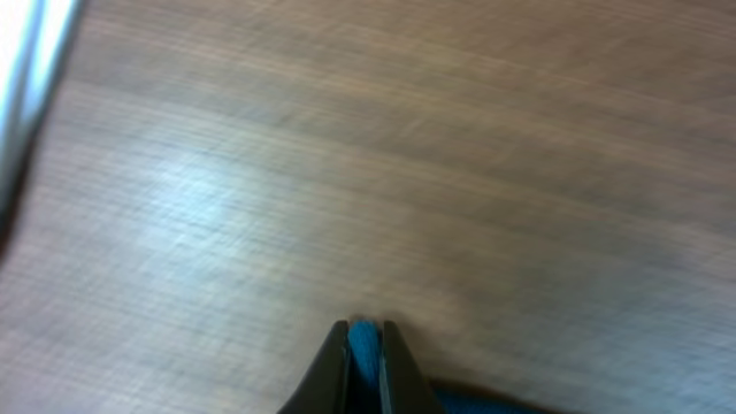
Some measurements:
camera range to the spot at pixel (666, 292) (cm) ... 10
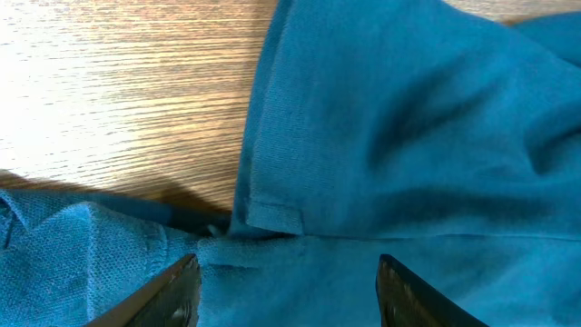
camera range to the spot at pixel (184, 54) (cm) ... 13
